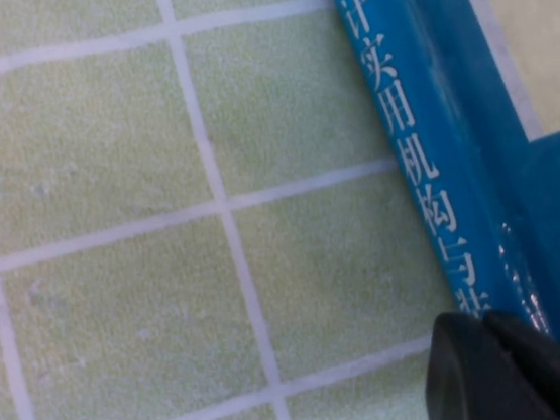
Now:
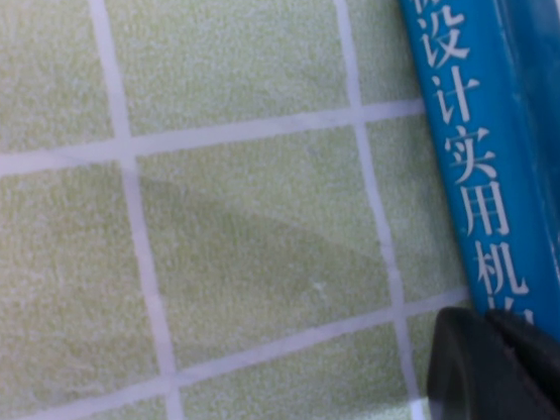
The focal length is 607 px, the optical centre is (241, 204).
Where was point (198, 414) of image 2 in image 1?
[247, 232]
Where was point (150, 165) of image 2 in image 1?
[194, 43]
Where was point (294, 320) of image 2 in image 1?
[323, 161]
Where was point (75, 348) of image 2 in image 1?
[146, 179]
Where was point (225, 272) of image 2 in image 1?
[261, 123]
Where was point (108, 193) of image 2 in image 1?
[163, 65]
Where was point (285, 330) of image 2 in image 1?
[316, 169]
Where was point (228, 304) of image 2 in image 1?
[265, 148]
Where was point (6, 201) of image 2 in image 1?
[89, 73]
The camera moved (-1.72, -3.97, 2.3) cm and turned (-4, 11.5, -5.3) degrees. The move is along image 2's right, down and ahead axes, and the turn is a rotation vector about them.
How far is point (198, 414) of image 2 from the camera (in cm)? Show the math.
Same point in image 1: (247, 232)
Lens distortion: small
With the camera's turn undone = (247, 232) rotated by (4, -11.5, 5.3) degrees = (123, 184)
Shift in y = 184 - 414 = -230 px
Pixels from centre = 184 - 204 = -20 px
Depth = (focal length * move down - pixels from centre * move ahead) / shift = (607 * (-3.97) - (-20) * 2.3) / (-230) = (-2409.79 - (-46)) / (-230) = -2363.79 / (-230) = 10.3 cm
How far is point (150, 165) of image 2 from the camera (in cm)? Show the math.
Same point in image 1: (194, 43)
Lens distortion: small
With the camera's turn undone = (194, 43) rotated by (4, -11.5, 5.3) degrees = (84, -20)
Shift in y = -20 - 165 = -185 px
Pixels from centre = -20 - 204 = -224 px
Depth = (focal length * move down - pixels from centre * move ahead) / shift = (607 * (-3.97) - (-224) * 2.3) / (-185) = (-2409.79 - (-515.2)) / (-185) = -1894.59 / (-185) = 10.2 cm
